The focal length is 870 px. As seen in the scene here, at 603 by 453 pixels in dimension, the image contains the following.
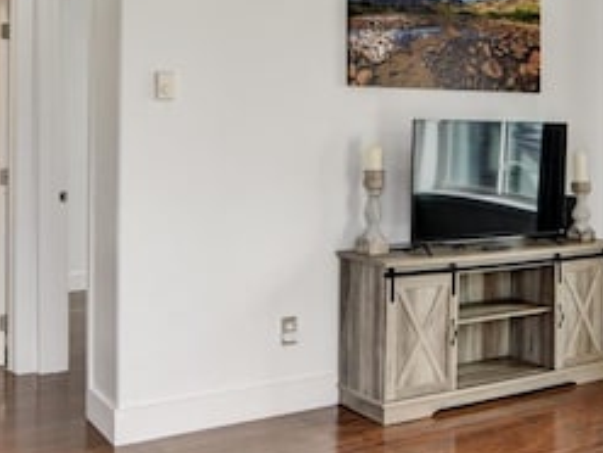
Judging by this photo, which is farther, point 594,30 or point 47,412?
point 594,30

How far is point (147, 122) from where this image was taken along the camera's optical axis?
3783 millimetres

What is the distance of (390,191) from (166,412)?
153cm

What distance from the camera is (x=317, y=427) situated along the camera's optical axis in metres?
4.03

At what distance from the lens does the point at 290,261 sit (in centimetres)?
420

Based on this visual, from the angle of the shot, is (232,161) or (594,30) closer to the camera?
(232,161)

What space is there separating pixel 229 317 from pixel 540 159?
1851 millimetres

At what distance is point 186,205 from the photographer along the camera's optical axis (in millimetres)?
3910

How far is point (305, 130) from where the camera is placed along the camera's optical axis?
4185 millimetres

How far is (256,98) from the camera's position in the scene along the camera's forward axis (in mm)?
4039

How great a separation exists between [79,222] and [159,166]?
3777mm

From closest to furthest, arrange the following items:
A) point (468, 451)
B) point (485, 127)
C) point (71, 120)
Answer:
point (468, 451), point (485, 127), point (71, 120)

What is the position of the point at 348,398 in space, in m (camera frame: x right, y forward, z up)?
(0.23, 4.28, -0.81)

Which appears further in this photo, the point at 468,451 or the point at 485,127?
the point at 485,127

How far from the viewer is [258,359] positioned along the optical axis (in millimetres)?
4155

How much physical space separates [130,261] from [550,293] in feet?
7.12

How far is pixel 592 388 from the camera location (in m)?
4.61

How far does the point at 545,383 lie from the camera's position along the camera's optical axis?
14.9 feet

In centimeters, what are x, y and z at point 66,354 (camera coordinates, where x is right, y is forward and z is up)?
(-131, 507, -70)

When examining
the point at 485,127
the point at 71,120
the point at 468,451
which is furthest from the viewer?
the point at 71,120

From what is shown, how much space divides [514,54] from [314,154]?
4.68 feet

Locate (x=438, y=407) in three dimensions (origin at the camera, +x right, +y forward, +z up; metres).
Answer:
(0.65, 4.21, -0.84)

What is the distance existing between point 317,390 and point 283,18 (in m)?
1.79
